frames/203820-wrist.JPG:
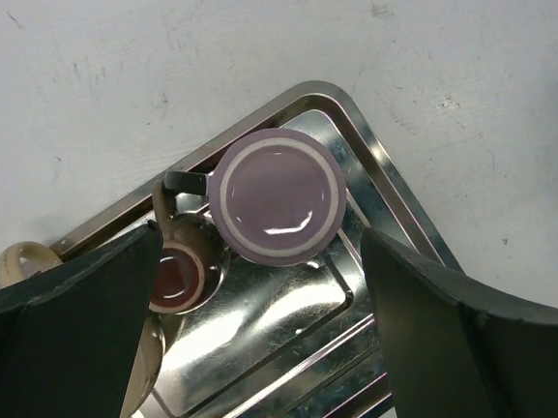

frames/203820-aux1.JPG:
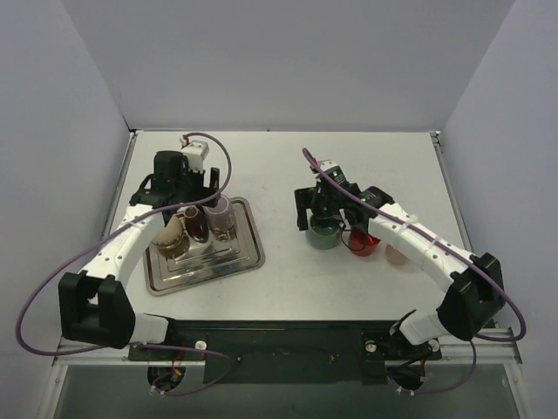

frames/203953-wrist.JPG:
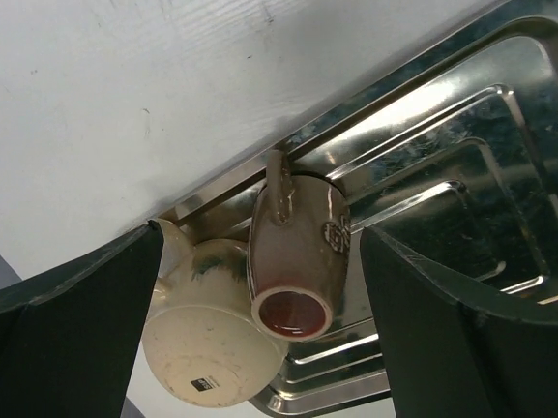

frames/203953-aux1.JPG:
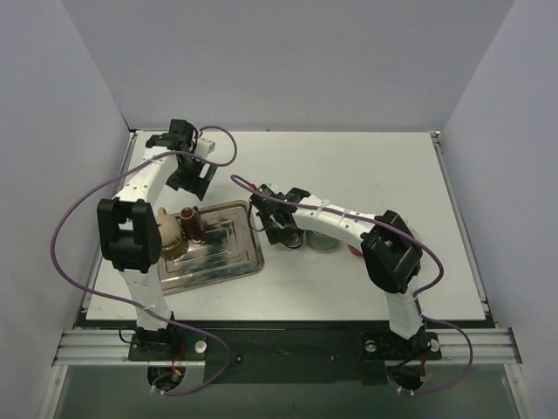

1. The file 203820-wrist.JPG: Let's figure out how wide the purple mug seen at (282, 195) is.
roughly 81 mm
